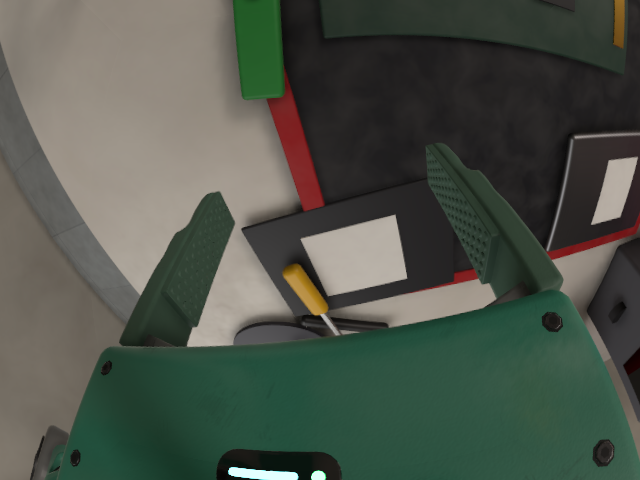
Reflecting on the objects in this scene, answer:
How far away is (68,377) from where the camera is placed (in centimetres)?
122.7

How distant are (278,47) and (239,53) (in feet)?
0.113

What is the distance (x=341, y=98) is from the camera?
0.830 feet

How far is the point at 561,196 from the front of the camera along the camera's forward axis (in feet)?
0.963

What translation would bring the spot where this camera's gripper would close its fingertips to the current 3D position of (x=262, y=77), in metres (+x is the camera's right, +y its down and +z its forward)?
(-0.052, -0.115, 0.083)

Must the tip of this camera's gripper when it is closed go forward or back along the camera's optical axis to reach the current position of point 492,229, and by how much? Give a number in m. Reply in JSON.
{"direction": "back", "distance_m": 0.068}

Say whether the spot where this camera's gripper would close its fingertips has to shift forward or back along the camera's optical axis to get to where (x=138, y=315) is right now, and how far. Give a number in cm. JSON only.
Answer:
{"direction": "back", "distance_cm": 6.0}

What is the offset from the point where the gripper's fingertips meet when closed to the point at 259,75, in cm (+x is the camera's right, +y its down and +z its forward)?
(-5.4, -11.6, 8.2)

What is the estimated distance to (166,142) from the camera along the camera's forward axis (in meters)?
0.285

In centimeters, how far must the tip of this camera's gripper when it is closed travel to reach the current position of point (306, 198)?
17.6

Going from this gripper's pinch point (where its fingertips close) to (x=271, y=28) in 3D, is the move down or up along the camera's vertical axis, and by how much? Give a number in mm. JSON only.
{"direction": "up", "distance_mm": 149}

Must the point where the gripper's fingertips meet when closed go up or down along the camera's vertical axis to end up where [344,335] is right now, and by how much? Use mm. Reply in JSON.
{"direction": "down", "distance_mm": 44}

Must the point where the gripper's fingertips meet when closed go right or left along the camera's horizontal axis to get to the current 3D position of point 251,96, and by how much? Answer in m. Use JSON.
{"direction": "left", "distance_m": 0.063}

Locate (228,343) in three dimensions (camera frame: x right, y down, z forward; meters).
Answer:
(-0.180, 0.203, 0.535)

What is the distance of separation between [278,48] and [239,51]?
3.4 cm

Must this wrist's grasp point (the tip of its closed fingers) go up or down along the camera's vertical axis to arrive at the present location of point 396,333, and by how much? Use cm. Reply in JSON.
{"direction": "down", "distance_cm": 4.3}

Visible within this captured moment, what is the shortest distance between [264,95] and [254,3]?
8.6 cm

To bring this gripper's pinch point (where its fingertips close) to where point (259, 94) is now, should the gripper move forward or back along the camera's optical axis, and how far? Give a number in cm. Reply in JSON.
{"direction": "forward", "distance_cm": 9.3}

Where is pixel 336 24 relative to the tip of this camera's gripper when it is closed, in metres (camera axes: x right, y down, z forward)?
(0.013, -0.157, 0.060)

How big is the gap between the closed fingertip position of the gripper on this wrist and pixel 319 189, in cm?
17.0
